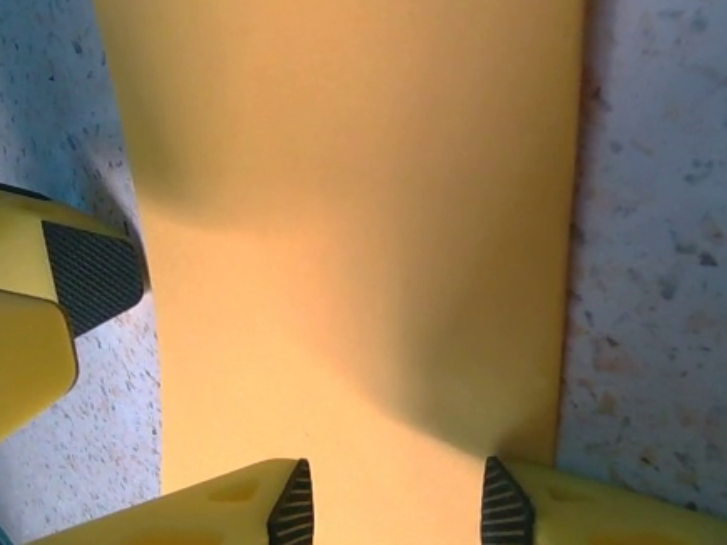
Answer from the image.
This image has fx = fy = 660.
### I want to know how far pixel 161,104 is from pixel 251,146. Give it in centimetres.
2.9 centimetres

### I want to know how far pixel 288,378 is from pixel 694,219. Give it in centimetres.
8.0 centimetres

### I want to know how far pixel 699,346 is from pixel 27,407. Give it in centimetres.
9.3 centimetres

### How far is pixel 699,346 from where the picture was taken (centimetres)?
6.7 centimetres

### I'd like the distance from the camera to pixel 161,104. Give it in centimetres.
12.7 centimetres

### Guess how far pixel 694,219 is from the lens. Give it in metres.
0.063 metres

